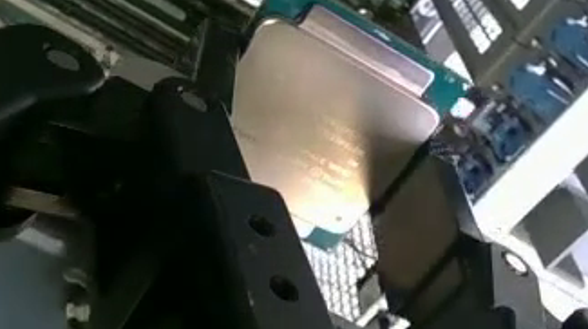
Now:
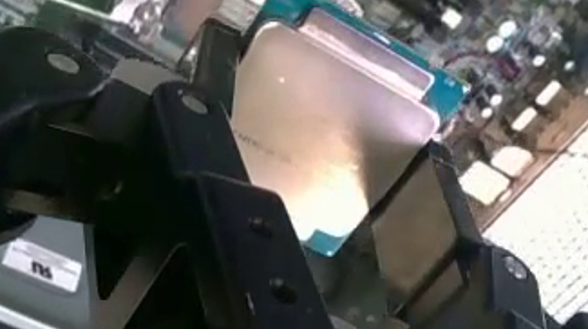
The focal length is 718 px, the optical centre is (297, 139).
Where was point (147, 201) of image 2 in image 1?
on the gripper
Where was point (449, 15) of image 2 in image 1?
hidden
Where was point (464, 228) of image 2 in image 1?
on the gripper
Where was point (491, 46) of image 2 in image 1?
hidden
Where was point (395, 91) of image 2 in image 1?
moved
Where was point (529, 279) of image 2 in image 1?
on the gripper
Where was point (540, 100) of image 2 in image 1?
hidden
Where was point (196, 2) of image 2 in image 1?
out of view
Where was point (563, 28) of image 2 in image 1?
hidden
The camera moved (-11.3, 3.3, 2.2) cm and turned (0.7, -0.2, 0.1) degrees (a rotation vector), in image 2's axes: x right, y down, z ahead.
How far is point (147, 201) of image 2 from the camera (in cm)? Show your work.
In image 1: it moves with the camera, so can't triangulate
Estimated depth ≈ 9.6 cm
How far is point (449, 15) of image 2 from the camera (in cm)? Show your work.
In image 1: hidden, so can't triangulate
Estimated depth ≈ 32.9 cm
